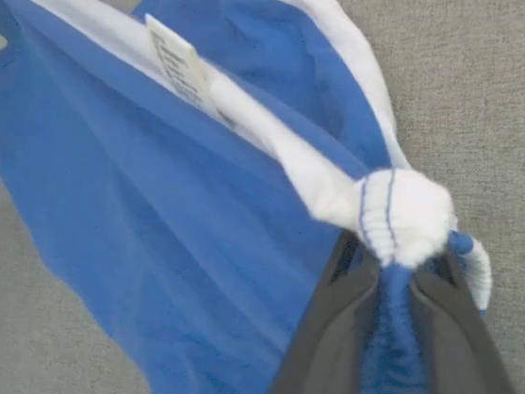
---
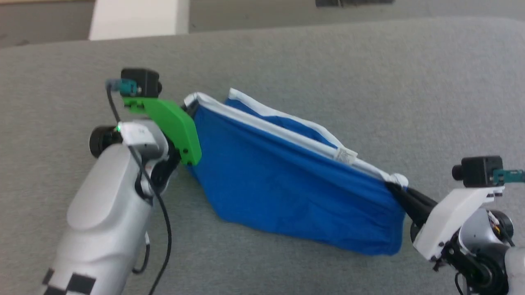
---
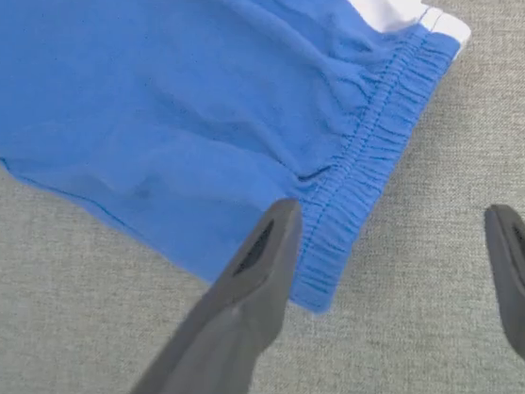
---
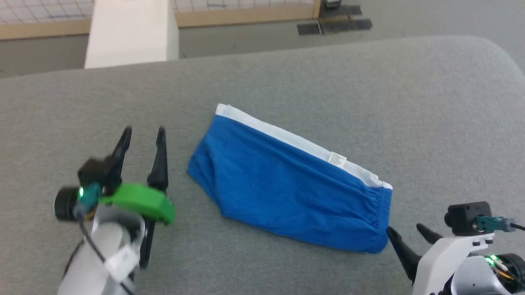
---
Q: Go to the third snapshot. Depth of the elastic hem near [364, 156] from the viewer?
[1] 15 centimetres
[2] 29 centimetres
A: 1
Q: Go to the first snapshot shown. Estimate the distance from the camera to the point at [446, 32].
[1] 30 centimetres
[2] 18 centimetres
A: 2
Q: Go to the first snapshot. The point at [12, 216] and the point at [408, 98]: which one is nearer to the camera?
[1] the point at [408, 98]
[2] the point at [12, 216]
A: 1
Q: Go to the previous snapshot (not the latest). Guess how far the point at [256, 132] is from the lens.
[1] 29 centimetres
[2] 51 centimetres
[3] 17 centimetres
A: 3
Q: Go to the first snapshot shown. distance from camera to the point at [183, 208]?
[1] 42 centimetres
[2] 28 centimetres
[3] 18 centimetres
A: 3
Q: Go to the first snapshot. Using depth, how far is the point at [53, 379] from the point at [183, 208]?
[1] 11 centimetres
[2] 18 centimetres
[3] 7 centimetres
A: 2
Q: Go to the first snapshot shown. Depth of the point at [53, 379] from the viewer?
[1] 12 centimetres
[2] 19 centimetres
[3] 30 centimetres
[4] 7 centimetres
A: 3
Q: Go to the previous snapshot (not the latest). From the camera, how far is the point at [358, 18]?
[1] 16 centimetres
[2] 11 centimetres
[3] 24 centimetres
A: 1
